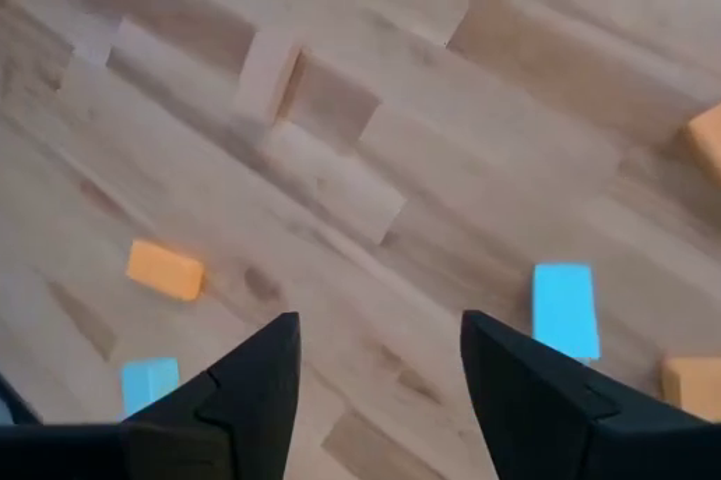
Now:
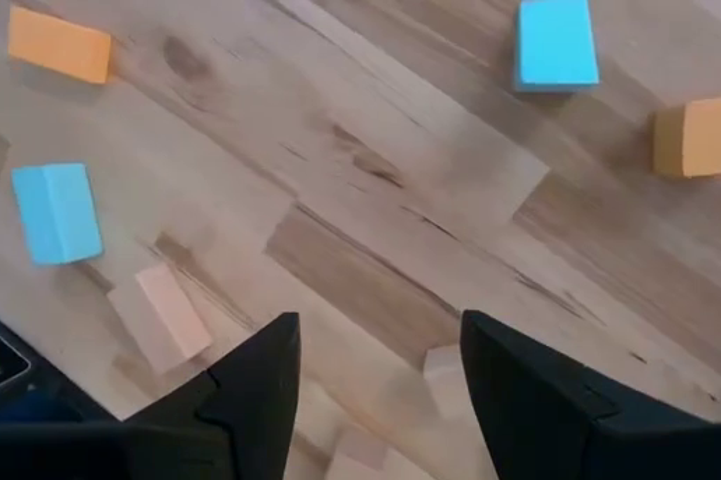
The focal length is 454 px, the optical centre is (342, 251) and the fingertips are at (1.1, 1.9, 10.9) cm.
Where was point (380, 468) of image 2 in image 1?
out of view
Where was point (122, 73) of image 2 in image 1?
[212, 292]
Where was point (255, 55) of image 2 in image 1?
[313, 284]
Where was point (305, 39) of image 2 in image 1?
[357, 277]
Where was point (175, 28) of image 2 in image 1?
[255, 262]
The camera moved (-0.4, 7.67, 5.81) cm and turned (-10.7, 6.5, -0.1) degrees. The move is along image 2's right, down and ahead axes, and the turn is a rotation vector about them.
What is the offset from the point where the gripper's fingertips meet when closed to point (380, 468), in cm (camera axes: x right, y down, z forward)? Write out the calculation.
In image 1: out of view, so can't triangulate
Depth by eye: about 26.2 cm
Right of the camera = (x - centre x) * depth / focal length = (380 - 342) * 26.2 / 454 = 2.2 cm
Down from the camera = (y - centre y) * depth / focal length = (468 - 251) * 26.2 / 454 = 12.5 cm
Offset = (right, down, depth) - fingertips = (2.2, 12.5, 26.2) - (1.1, 1.9, 10.9) = (1.1, 10.6, 15.3) cm
Would the fingertips close on that exact spot? no
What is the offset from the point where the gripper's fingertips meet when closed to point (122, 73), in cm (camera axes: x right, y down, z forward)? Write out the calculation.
In image 1: (212, 292)
Lens distortion: small
Corrected for the turn = (212, 292) rotated by (10.7, -6.5, 0.1) degrees = (154, 207)
Shift in y = 207 - 73 = 134 px
Pixels from centre = 207 - 251 = -44 px
Depth = (focal length * move down - pixels from centre * move ahead) / shift = (454 * 7.67 - (-44) * 5.81) / 134 = (3482.18 - (-255.64)) / 134 = 3737.82 / 134 = 27.9 cm
Right of the camera: about -13.7 cm
Down from the camera: about -11.1 cm
Offset = (right, down, depth) - fingertips = (-13.7, -11.1, 27.9) - (1.1, 1.9, 10.9) = (-14.8, -13.0, 17.0) cm
Would the fingertips close on that exact spot? no
